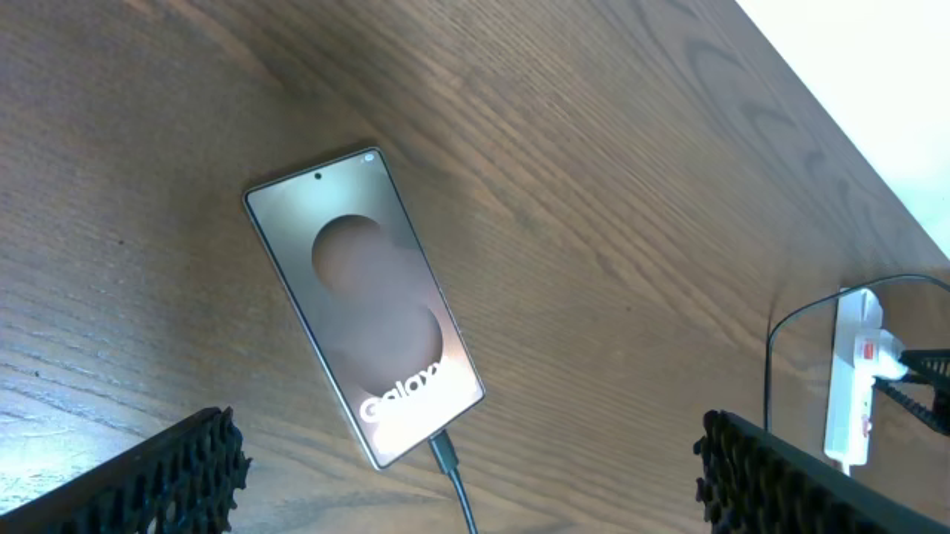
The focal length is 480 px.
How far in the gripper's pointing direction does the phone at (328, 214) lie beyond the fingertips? Along where the gripper points, the separation between its tips and the phone at (328, 214) is 7 in.
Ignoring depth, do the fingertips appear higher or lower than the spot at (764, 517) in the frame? In the frame, the fingertips appear higher than the spot at (764, 517).
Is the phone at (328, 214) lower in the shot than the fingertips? No.
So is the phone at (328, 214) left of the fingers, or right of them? Horizontally, the phone at (328, 214) is offset from the gripper to the left.
